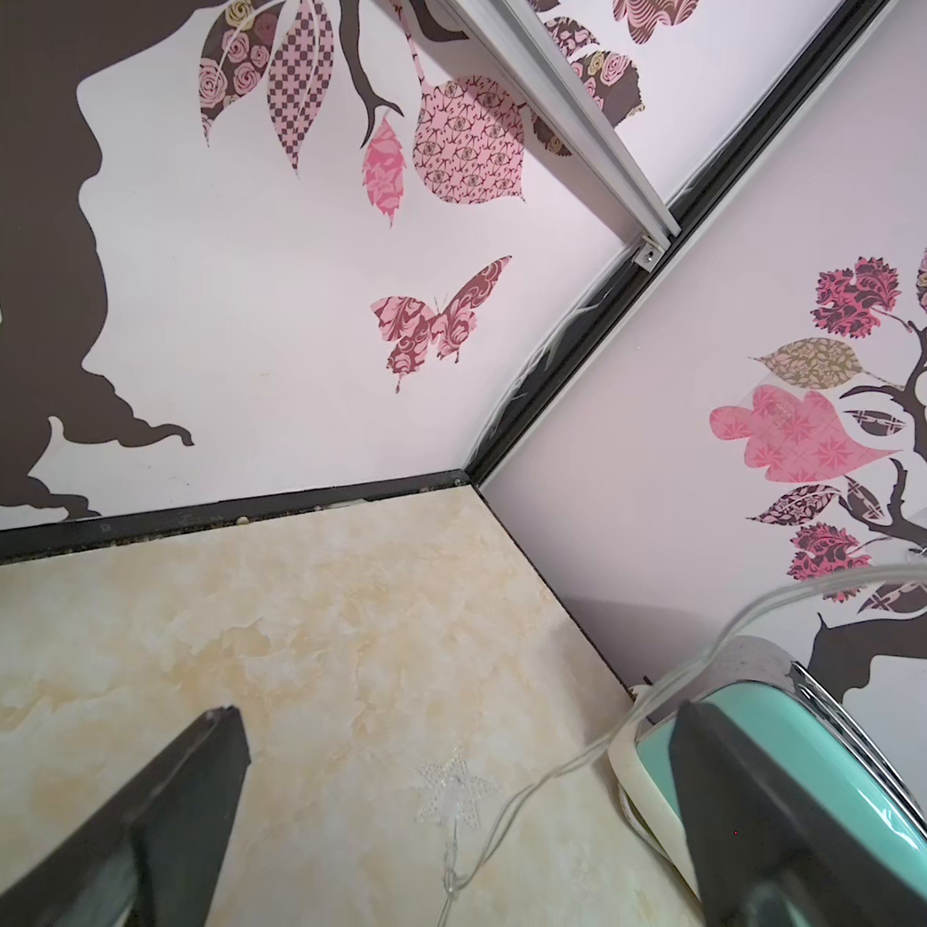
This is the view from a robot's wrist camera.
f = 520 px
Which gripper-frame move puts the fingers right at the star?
0.2 centimeters right, 34.1 centimeters down, 19.8 centimeters forward
